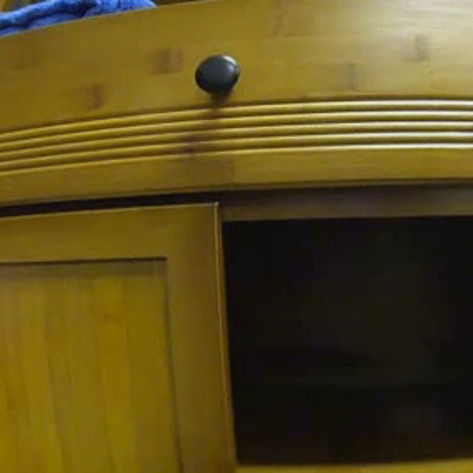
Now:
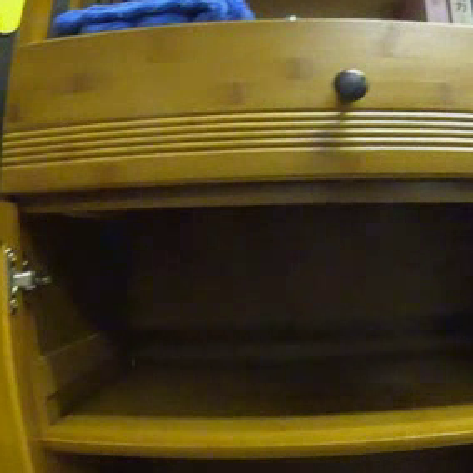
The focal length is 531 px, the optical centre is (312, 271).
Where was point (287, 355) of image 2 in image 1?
[247, 385]
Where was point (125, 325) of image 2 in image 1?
hidden
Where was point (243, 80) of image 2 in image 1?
[105, 80]
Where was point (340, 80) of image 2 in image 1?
[205, 69]
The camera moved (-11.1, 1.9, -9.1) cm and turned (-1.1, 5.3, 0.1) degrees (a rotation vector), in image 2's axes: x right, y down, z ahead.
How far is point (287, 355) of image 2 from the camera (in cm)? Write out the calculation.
Match in image 1: (247, 385)
Lens distortion: too large to triangulate
Depth by eye: about 76.3 cm
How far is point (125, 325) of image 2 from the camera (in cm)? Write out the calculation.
Match in image 1: hidden, so can't triangulate
Depth by eye: about 74.2 cm
